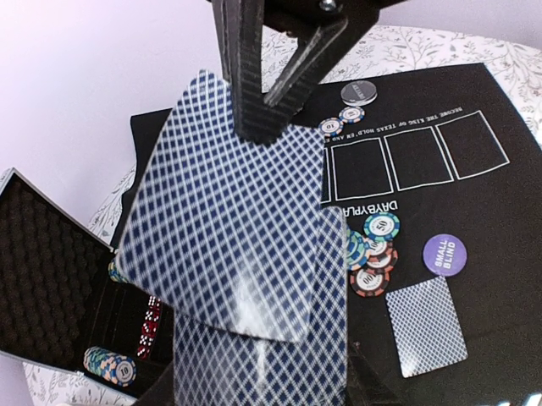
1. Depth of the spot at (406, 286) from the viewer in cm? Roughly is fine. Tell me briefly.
The depth is 25 centimetres.
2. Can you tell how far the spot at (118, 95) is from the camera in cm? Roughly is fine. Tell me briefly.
The camera is 52 centimetres from the spot at (118, 95).
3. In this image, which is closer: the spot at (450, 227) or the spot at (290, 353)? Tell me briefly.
The spot at (290, 353), I think.
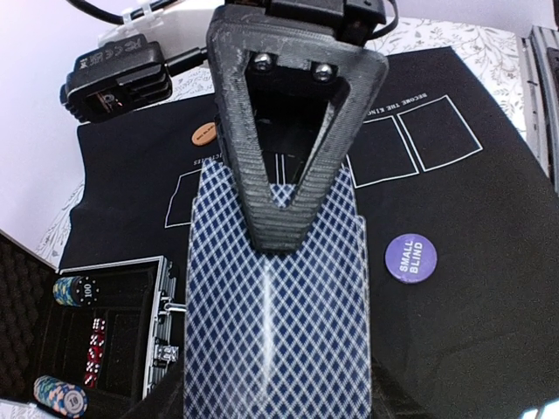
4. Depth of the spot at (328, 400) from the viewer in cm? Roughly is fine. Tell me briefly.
The depth is 6 centimetres.
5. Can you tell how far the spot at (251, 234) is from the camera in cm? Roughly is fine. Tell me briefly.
The camera is 8 centimetres from the spot at (251, 234).
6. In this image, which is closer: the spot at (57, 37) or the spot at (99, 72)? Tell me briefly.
The spot at (99, 72), I think.
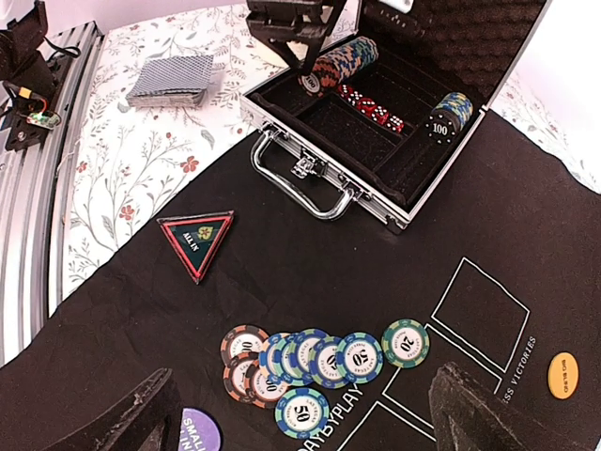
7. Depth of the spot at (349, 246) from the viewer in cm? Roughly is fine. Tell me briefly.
The depth is 27 centimetres.
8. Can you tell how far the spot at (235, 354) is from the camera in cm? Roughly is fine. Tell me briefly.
The camera is 22 centimetres from the spot at (235, 354).
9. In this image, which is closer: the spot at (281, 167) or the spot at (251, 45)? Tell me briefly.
The spot at (281, 167), I think.
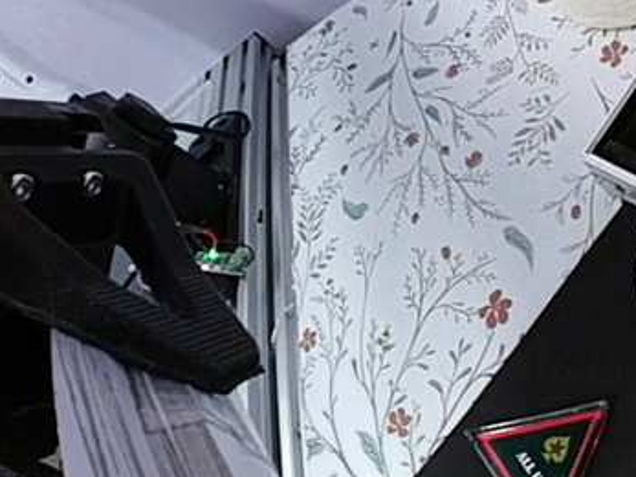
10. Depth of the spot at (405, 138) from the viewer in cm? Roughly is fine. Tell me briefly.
The depth is 41 centimetres.
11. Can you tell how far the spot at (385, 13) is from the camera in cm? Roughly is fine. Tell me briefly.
The camera is 49 centimetres from the spot at (385, 13).
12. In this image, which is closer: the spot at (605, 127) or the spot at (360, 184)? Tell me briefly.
The spot at (605, 127), I think.
